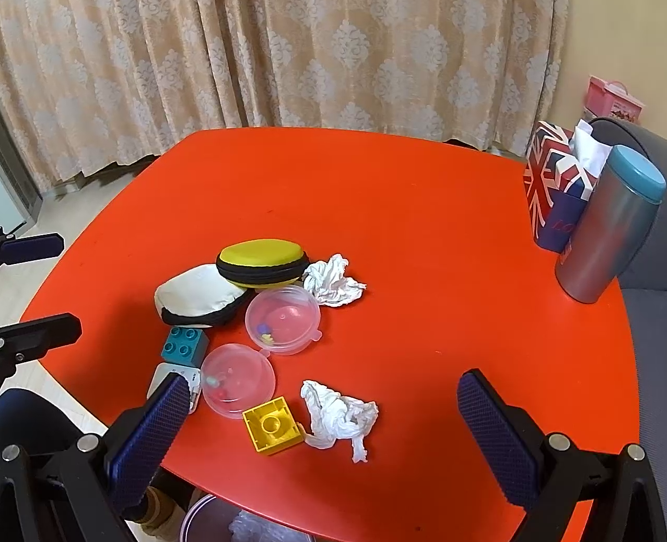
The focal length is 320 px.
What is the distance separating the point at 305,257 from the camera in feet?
0.91

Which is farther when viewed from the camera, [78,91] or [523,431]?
[78,91]

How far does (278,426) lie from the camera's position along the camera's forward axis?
0.20m

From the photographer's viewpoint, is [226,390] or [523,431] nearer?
[523,431]

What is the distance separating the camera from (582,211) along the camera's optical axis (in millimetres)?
255

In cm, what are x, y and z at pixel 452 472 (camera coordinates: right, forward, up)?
(8.5, 18.1, -13.9)

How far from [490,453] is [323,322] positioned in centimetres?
20.1

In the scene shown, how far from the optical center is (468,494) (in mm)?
168

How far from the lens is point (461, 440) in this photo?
19.6 centimetres

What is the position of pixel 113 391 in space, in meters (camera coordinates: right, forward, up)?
(-0.202, 0.229, -0.109)

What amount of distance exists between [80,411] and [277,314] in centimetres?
91.8

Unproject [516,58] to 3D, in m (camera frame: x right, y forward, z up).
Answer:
(0.690, 0.858, 0.799)

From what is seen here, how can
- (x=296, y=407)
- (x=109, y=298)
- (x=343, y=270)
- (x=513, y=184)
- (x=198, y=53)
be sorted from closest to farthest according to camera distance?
(x=296, y=407) < (x=343, y=270) < (x=109, y=298) < (x=513, y=184) < (x=198, y=53)

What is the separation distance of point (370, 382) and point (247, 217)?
0.24 metres

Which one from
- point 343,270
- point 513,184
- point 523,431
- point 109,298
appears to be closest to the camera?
point 523,431

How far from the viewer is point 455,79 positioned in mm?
978

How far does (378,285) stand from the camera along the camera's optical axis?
0.965 feet

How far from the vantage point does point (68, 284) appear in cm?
32.1

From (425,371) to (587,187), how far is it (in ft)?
0.81

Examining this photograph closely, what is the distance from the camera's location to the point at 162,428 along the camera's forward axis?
8.1 cm

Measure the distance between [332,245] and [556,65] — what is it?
1171 mm

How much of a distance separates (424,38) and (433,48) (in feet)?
0.15
